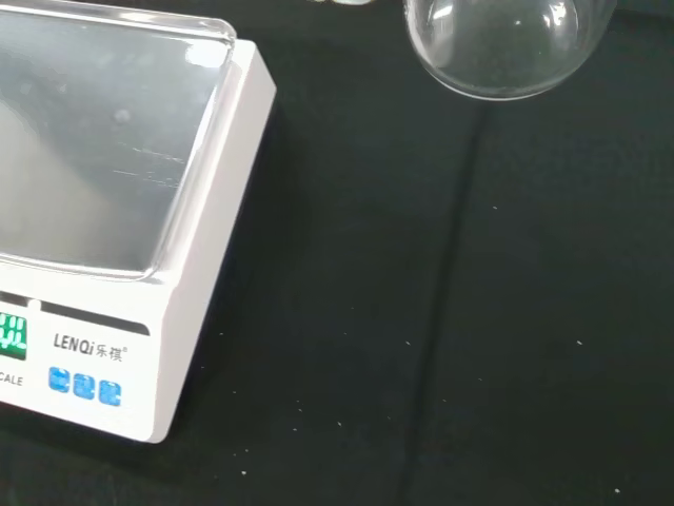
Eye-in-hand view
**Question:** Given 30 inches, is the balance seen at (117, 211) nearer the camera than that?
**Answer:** Yep

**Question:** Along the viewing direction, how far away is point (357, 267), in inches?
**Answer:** Maybe 15.5 inches.

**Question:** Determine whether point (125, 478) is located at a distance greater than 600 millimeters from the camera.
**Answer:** Nope

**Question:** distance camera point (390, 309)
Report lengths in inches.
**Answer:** The depth is 15.0 inches.

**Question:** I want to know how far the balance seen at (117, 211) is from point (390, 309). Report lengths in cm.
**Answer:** It comes to 16.3 centimeters.

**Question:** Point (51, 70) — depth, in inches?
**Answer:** Around 15.1 inches.

